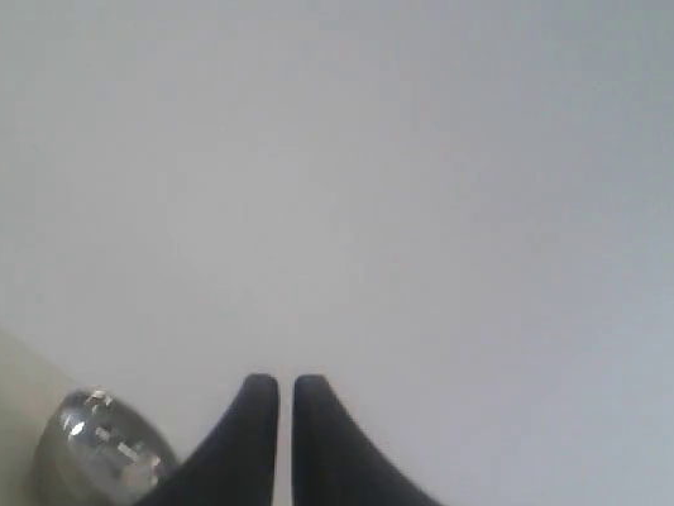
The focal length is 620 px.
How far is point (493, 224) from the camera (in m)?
0.666
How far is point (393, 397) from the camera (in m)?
0.728
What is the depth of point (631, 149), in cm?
65.0
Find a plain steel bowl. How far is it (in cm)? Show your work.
Pixel: (100, 456)
Edges: (40, 495), (142, 418)
Apparent size = sqrt((142 - 40)**2 + (495 - 418)**2) = 128 px
True size ~ 10.6 cm
Depth = focal length * true size / apparent size = 620 * 10.6 / 128 = 51.3 cm
